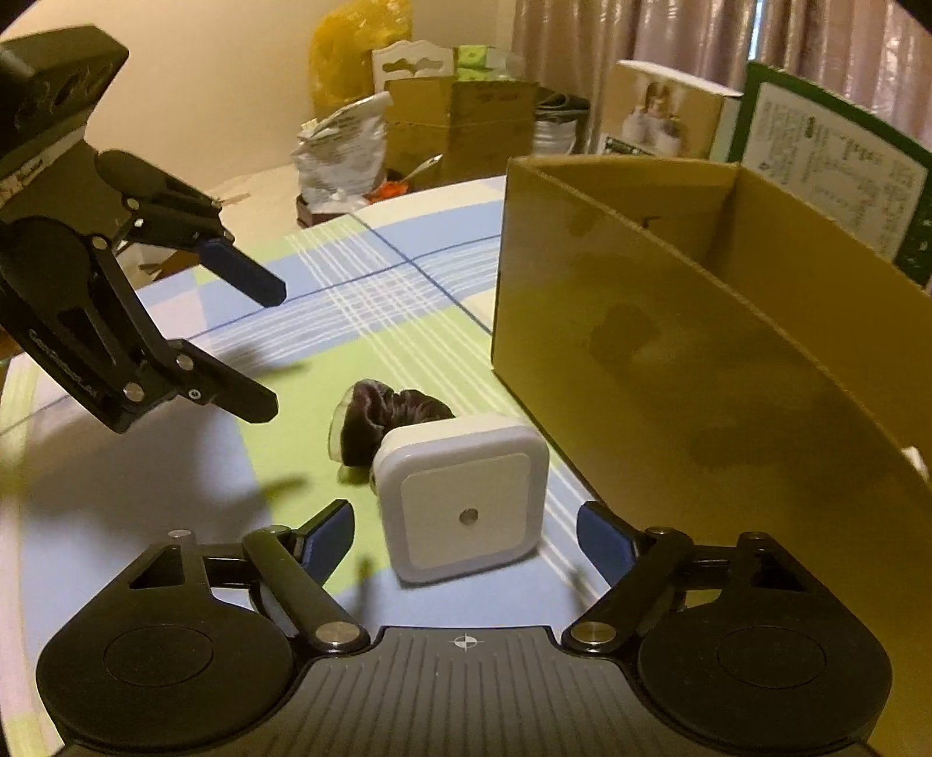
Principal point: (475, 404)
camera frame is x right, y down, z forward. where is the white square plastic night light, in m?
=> (-0.002, 0.029, 0.146)
